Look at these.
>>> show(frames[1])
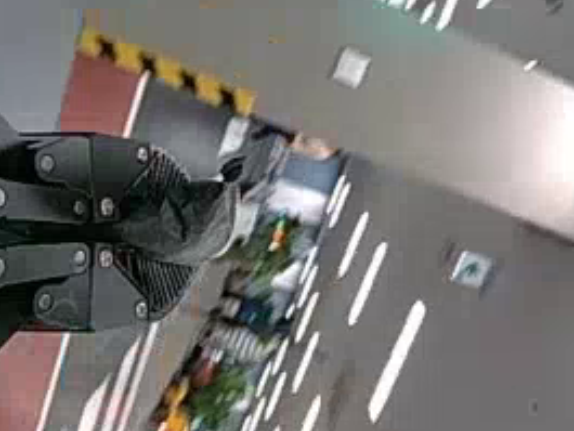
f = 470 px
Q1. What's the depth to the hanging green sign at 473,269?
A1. Roughly 10.7 ft.

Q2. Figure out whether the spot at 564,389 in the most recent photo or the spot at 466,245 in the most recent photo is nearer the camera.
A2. That's the spot at 564,389 in the most recent photo.

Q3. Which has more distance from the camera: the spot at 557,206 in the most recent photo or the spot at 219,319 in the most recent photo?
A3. The spot at 219,319 in the most recent photo is deeper.

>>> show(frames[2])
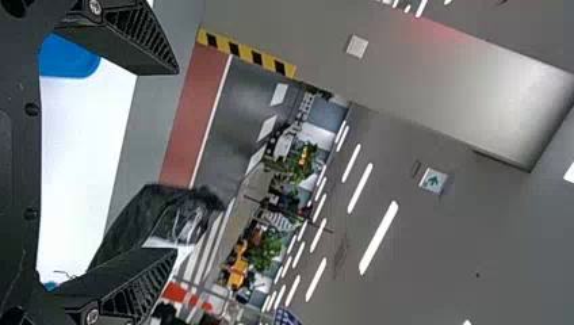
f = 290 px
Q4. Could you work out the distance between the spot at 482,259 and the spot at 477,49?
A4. About 5.1 ft apart.

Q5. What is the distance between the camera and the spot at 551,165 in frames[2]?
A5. Roughly 6.4 ft from the viewpoint.

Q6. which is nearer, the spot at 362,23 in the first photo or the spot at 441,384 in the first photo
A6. It looks like the spot at 362,23 in the first photo is nearer.

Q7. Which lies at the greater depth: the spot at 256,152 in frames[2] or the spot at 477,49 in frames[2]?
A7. The spot at 256,152 in frames[2] is further.

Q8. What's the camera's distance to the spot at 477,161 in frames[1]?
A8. Estimated at 7.1 ft.

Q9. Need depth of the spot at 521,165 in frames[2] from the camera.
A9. Depth: 6.9 ft.

